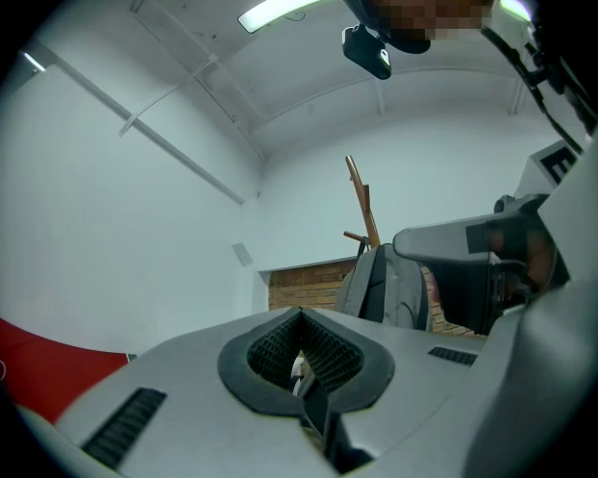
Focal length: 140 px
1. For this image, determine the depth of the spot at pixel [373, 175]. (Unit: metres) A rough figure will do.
~1.14 m
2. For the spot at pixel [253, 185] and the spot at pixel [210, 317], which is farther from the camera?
the spot at pixel [253, 185]
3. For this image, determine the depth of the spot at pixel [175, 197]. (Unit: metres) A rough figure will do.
~0.83 m
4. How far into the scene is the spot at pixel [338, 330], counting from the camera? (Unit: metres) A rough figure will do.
~0.07 m
